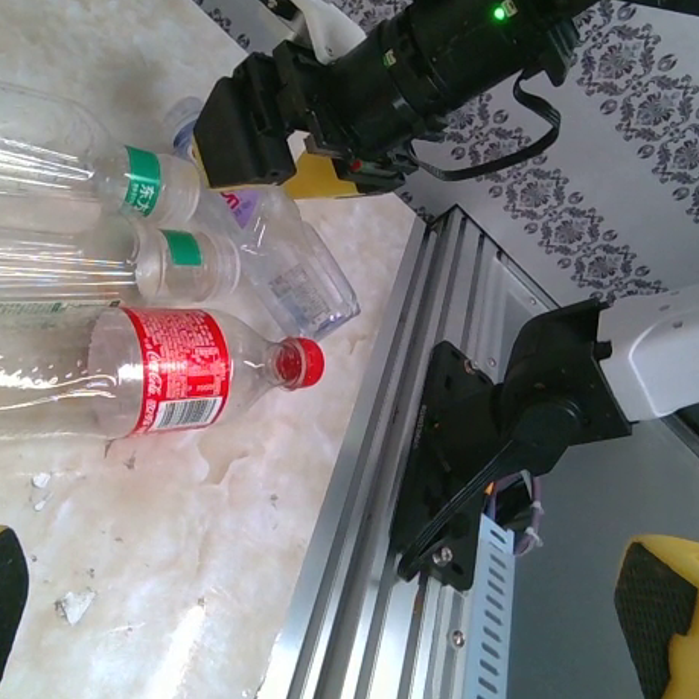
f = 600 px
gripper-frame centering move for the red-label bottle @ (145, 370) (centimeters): left: 7.6 and down: 5.4
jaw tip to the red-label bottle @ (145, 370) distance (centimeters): 18.4
